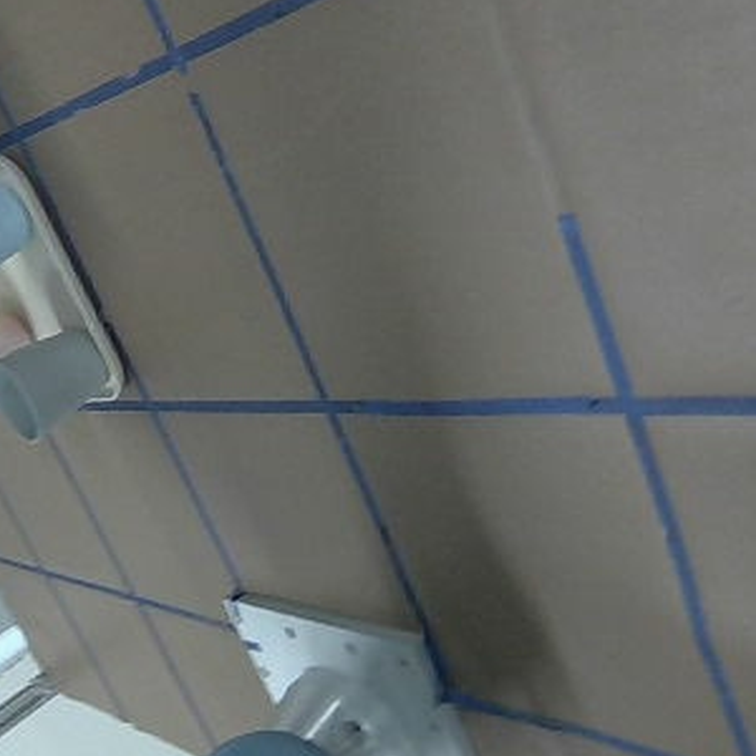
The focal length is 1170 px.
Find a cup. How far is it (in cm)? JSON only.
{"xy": [49, 379], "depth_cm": 95.0}
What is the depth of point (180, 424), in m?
0.950
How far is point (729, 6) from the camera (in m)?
0.431
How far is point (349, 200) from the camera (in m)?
0.649
